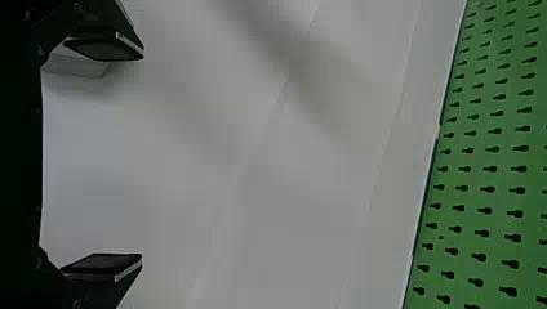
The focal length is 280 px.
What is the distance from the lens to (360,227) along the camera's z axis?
0.552m

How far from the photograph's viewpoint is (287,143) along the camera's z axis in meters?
0.428

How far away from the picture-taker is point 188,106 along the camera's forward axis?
339mm

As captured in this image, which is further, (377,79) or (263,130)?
(377,79)

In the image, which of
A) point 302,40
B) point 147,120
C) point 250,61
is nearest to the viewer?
point 147,120

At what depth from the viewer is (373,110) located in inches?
22.54

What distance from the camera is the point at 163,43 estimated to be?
1.058 ft

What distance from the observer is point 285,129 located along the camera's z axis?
42.6 centimetres

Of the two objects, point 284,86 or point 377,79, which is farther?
point 377,79

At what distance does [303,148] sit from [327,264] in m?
0.214

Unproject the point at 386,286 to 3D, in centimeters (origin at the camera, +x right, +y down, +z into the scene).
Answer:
(24.2, 28.2, 60.1)

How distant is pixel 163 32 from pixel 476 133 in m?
0.751

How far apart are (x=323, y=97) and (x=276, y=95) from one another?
0.103 metres

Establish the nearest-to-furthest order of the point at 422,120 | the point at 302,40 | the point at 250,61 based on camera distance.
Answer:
the point at 250,61
the point at 302,40
the point at 422,120

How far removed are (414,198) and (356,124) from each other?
29.3 centimetres

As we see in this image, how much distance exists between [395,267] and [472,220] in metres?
0.201

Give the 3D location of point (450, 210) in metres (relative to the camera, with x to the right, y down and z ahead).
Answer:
(0.420, 0.128, 0.660)

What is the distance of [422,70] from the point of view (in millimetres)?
716

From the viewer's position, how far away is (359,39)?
551mm

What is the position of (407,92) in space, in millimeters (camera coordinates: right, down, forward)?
(317, -156, 664)

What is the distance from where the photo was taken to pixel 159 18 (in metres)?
0.322

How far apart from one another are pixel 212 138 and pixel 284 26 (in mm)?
219

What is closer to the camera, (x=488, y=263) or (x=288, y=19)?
(x=288, y=19)
